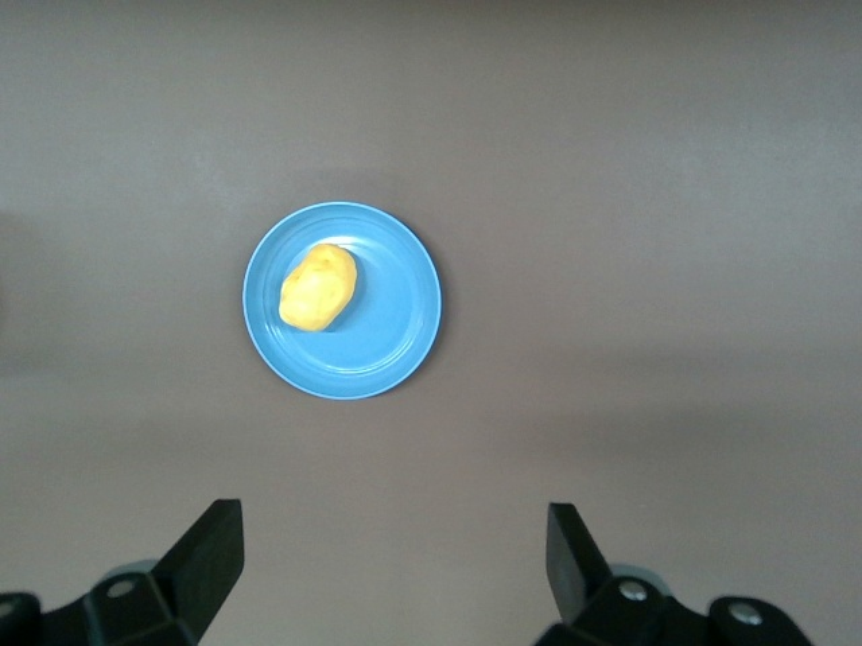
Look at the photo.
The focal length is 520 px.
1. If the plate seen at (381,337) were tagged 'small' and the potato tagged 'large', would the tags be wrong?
Yes
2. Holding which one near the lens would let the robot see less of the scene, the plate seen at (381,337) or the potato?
The plate
